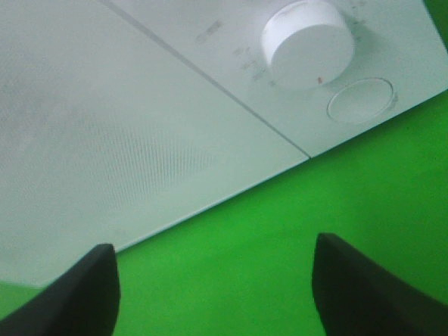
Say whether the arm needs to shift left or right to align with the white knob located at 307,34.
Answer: Going by the photo, right.
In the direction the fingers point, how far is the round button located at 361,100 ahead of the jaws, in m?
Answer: Approximately 0.095 m.
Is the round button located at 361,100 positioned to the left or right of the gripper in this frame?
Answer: Right, I think.
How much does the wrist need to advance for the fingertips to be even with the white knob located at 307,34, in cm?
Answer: I'd say 5.6 cm.
